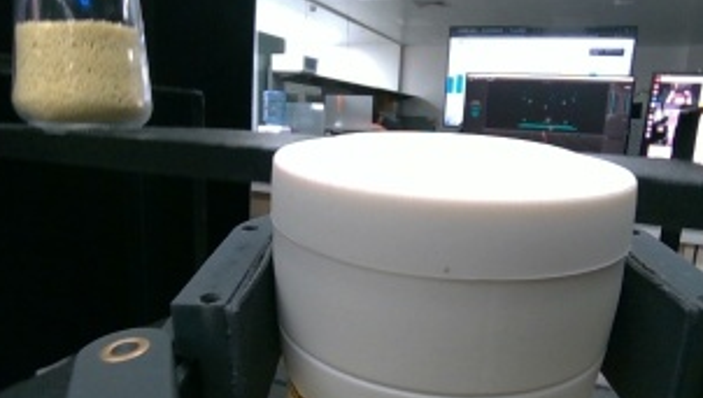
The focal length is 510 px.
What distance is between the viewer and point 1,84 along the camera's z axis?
1.205 m

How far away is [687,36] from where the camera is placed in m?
4.617

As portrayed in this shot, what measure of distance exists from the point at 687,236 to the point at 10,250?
1.722 m

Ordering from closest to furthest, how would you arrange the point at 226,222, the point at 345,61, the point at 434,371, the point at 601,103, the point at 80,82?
1. the point at 434,371
2. the point at 80,82
3. the point at 226,222
4. the point at 601,103
5. the point at 345,61

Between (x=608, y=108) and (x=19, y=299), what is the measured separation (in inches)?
72.56

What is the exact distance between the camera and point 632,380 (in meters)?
0.076

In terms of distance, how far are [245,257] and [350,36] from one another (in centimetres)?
561.6

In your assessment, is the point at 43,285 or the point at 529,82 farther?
the point at 529,82

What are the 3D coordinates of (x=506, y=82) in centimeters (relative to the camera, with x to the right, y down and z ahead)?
(57.0, -42.6, 183.4)

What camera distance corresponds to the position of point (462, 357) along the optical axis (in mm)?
62

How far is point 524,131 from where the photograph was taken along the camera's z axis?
71.91 inches

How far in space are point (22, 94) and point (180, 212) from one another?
49.69 inches

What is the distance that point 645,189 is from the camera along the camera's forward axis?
0.150 metres

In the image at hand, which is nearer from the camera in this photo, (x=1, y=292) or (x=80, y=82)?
(x=80, y=82)

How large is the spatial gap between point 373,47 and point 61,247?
480.8cm

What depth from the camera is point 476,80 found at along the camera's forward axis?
1.879 m

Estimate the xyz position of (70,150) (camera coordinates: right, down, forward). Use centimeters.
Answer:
(-13.4, -2.3, 25.2)

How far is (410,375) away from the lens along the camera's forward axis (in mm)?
64

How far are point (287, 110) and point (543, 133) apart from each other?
3349 millimetres

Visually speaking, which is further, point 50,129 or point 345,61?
point 345,61

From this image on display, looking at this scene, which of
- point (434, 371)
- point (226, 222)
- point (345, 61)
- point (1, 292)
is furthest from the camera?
point (345, 61)

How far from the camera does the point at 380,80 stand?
18.885 feet

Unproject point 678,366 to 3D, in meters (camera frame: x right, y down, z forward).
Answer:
(0.046, 0.023, 0.066)
